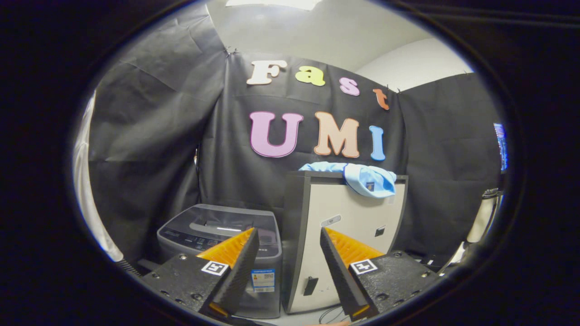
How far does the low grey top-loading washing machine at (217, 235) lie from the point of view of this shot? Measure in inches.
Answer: 14.4
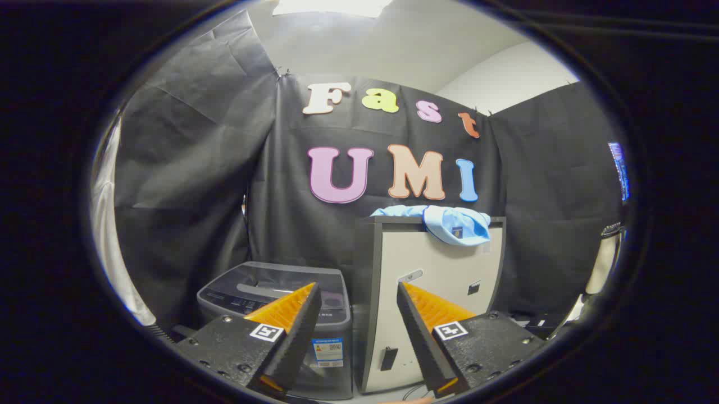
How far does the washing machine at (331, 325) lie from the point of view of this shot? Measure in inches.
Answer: 12.3
